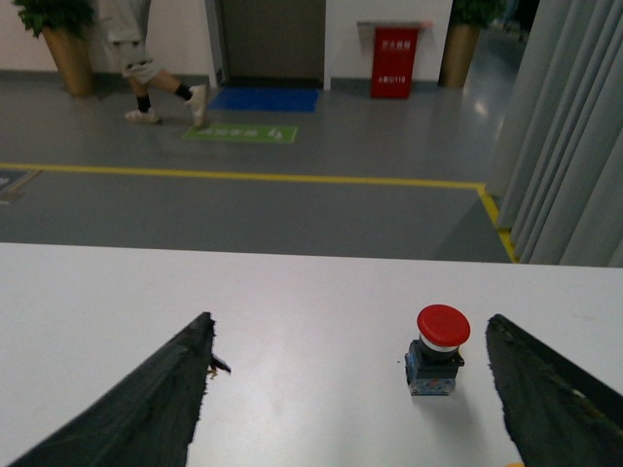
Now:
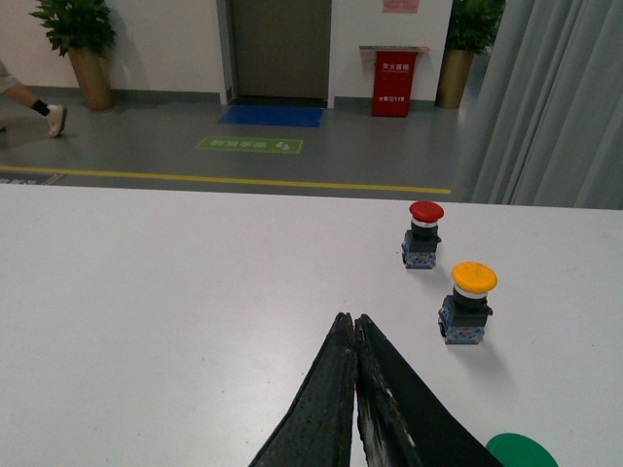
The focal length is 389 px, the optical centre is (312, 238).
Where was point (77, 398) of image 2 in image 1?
out of view
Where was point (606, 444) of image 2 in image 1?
out of view
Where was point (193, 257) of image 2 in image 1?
[104, 380]
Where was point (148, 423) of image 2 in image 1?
out of view
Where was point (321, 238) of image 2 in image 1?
[289, 339]
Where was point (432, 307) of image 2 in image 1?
out of view
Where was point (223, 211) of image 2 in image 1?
[161, 288]
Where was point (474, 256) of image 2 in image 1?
hidden
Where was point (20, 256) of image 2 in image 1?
out of view
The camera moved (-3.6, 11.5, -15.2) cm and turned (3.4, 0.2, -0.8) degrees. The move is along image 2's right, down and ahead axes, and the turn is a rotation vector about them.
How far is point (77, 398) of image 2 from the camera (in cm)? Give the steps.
In image 1: out of view, so can't triangulate
Depth by eye ≈ 31.1 cm
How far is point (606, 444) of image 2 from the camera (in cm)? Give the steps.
In image 1: out of view, so can't triangulate
Depth by eye ≈ 28.7 cm
